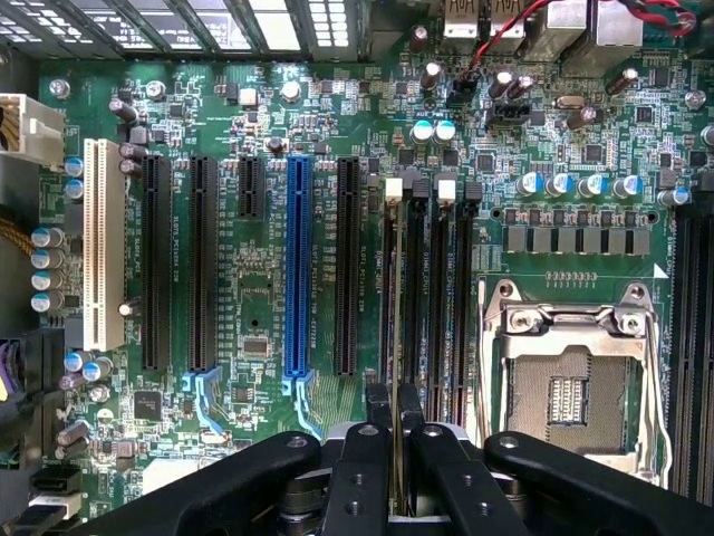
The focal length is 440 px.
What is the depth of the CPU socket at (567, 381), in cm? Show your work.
Real span ≈ 7.6 cm
Edges: (478, 380), (660, 383)
Apparent span = sqrt((660 - 478)^2 + (383 - 380)^2) = 182 px
Distance = focal length * real span / apparent span = 440 * 7.6 / 182 = 18.4 cm
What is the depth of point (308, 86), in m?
0.19
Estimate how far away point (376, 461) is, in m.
0.09
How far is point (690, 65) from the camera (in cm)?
18.3
